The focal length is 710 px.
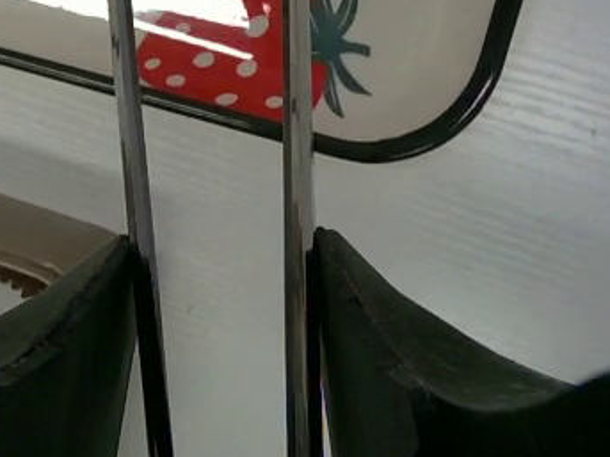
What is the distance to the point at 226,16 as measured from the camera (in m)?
0.253

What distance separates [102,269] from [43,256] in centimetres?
12.6

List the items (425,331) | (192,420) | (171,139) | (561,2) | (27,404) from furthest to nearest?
(192,420)
(171,139)
(561,2)
(425,331)
(27,404)

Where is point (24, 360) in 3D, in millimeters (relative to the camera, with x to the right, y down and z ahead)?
(-32, 15, 80)

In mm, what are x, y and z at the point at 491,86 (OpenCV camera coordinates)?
(63, -49, 241)

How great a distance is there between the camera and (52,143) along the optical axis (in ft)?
0.891

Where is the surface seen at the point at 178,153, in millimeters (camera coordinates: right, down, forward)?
(-49, -29, 269)

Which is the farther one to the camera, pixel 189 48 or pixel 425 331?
pixel 189 48

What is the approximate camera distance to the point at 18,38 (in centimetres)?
26.0

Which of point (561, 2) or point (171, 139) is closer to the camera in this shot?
point (561, 2)

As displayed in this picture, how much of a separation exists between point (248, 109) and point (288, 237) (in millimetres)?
51

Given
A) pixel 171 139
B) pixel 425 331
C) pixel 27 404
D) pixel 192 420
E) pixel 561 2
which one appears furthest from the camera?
pixel 192 420

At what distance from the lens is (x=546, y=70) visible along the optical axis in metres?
0.253

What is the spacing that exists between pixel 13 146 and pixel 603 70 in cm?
22.5

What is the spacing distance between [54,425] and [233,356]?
21.1cm

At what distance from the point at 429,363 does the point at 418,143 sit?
0.562 ft

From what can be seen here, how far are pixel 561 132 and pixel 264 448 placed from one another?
16.9 centimetres

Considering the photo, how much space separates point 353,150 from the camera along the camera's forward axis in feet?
0.813

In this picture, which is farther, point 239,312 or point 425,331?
point 239,312

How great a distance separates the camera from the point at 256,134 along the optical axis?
251 millimetres

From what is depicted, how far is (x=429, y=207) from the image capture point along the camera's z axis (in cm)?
26.7

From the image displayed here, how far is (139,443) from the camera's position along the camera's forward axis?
29.6 centimetres

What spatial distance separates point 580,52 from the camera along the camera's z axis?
25.1cm
